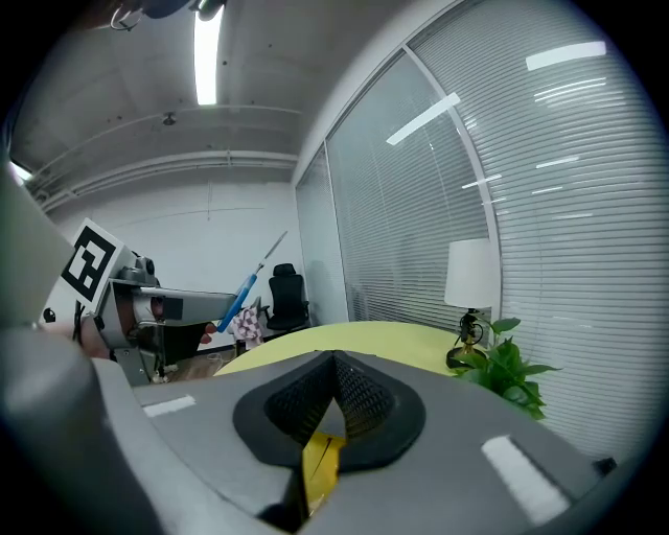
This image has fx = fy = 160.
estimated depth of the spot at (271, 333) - 87.6 in
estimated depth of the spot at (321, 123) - 54.2 in
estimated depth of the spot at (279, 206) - 94.1 in
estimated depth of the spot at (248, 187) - 86.8 in
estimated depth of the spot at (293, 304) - 89.9 in
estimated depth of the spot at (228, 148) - 61.3 in
